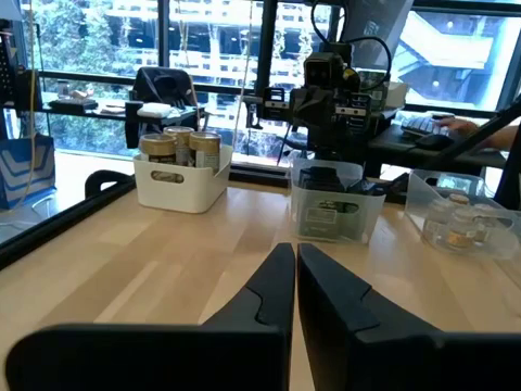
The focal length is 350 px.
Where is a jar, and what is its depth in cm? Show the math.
Pixel: (204, 140)
Opposite edges: (188, 151), (219, 153)
Span in pixels = √((219 - 188)² + (153 - 151)²) = 31 px
True span ≈ 5.6 cm
Distance = focal length × true span / span in pixels = 350 × 5.6 / 31 = 63.2 cm
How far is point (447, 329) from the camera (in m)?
0.361
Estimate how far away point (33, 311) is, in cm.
34.0
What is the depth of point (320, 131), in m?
0.679
